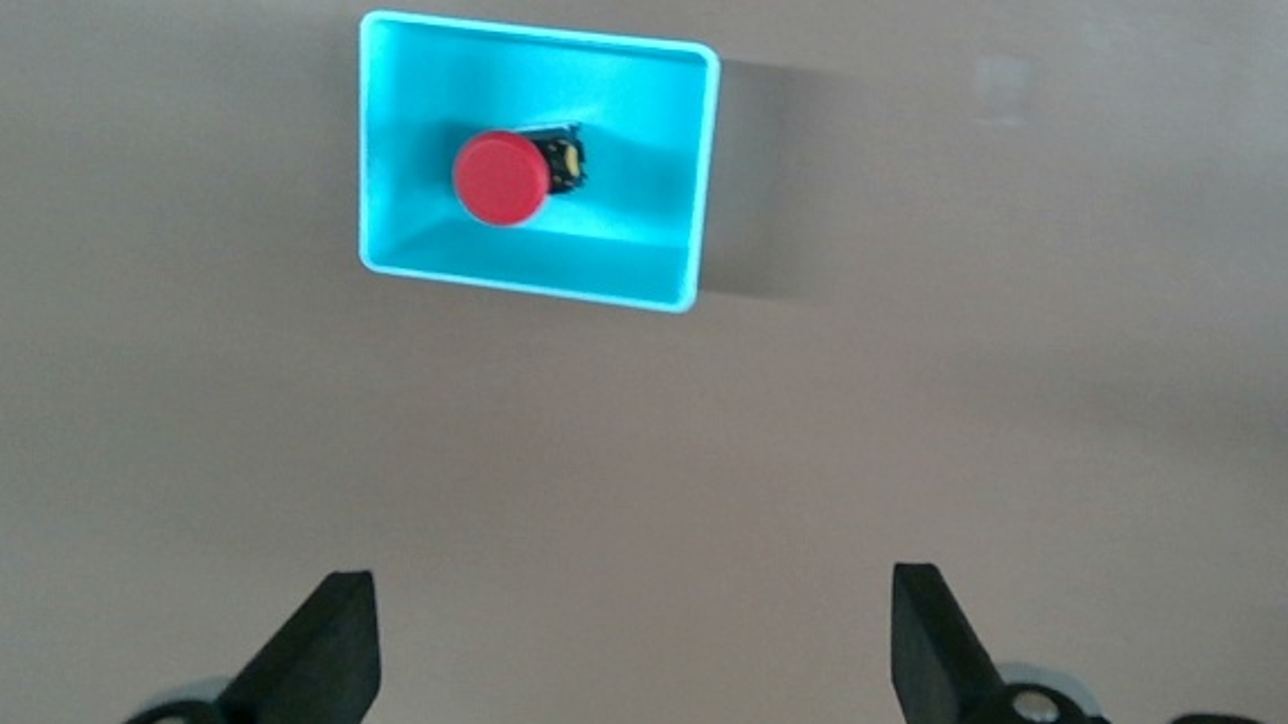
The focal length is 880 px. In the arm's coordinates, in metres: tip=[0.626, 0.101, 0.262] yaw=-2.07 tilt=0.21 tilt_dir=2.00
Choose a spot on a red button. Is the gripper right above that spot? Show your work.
Red button: pixel (499, 170)
Going straight down, the gripper lands at: (743, 245)
Offset right in the picture ≈ -0.089 m
Offset up in the picture ≈ 0.049 m
Picture right, in the arm's axes = (cos(yaw), sin(yaw)) = (cos(-2.07), sin(-2.07)) = (-0.479, -0.878)
Picture up, in the arm's axes = (-sin(yaw), cos(yaw)) = (0.878, -0.479)
Move = offset right × picture right + offset up × picture up = -0.089 × (-0.479, -0.878) + 0.049 × (0.878, -0.479) = (0.086, 0.055) m
Goal = tip + move = (0.626, 0.101) + (0.086, 0.055) = (0.712, 0.156) m
Length of the move = √(0.086² + 0.055²) = 0.102 m
Lined up (within 0.02 m)? 0.102 ≥ 0.02, so no
